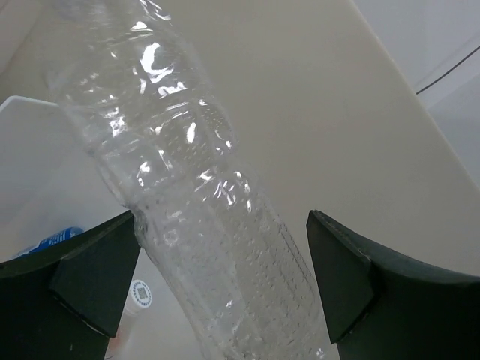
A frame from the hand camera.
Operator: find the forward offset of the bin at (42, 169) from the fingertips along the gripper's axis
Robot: 8.9cm
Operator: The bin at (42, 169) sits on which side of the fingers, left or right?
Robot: Left
